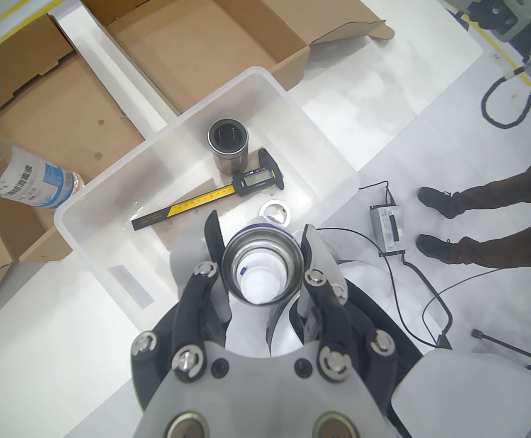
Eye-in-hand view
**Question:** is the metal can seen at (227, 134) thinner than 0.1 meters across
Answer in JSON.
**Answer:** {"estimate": true}

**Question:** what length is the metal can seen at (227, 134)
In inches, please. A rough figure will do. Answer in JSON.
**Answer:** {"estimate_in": 3}

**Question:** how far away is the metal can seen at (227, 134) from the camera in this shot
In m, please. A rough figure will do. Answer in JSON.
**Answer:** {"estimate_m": 0.26}

